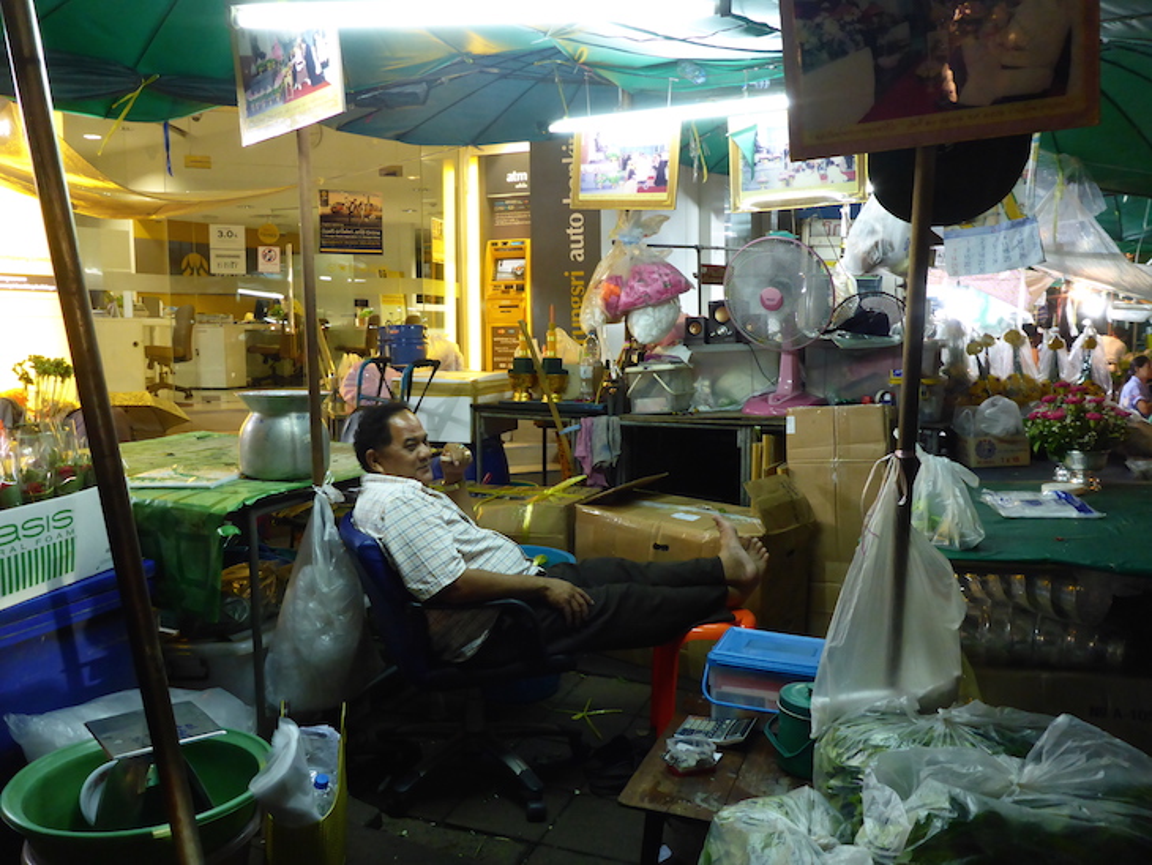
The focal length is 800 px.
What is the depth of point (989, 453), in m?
3.80
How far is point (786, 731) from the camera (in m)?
1.83
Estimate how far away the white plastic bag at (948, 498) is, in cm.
214.2
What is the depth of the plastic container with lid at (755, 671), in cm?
216.0
